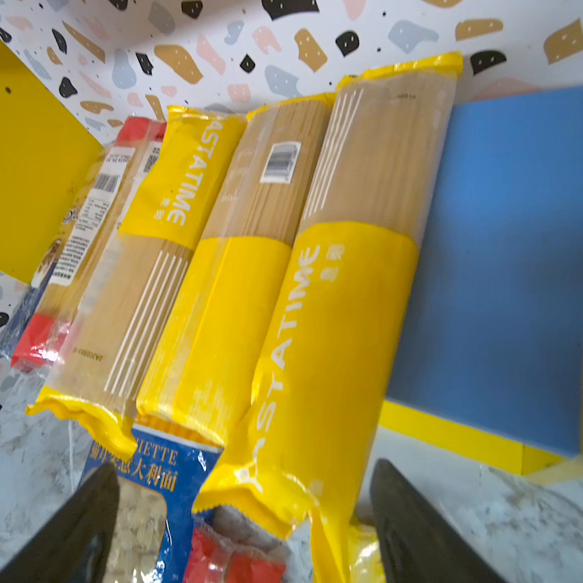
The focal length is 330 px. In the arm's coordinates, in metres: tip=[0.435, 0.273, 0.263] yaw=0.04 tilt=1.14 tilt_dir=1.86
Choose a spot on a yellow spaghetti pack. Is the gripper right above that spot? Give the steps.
Yellow spaghetti pack: at (293, 463)
Spot straight below the gripper: (301, 493)
Error right in the image ≈ -0.002 m
Error up in the image ≈ 0.010 m
Image right, in the arm's axes = (cos(yaw), sin(yaw)) = (cos(0.04), sin(0.04)) = (0.999, 0.040)
Image up, in the arm's axes = (-sin(yaw), cos(yaw)) = (-0.040, 0.999)
Move = error right × image right + error up × image up = -0.002 × (0.999, 0.040) + 0.010 × (-0.040, 0.999) = (-0.002, 0.010) m
New position = tip + move = (0.435, 0.273) + (-0.002, 0.010) = (0.433, 0.283) m
Length of the move = √((-0.002)² + 0.010²) = 0.010 m
Lined up (within 0.02 m)? 0.010 < 0.02, so yes
